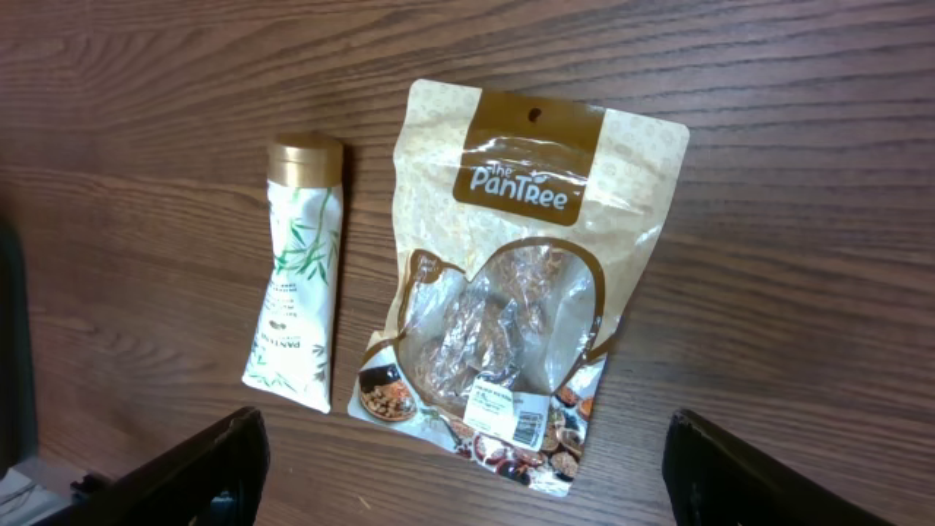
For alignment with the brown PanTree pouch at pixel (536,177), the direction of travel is right.
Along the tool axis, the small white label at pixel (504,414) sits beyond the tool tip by 149 mm.
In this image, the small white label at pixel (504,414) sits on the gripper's right.
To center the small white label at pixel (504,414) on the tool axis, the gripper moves 24 mm right and 131 mm down.
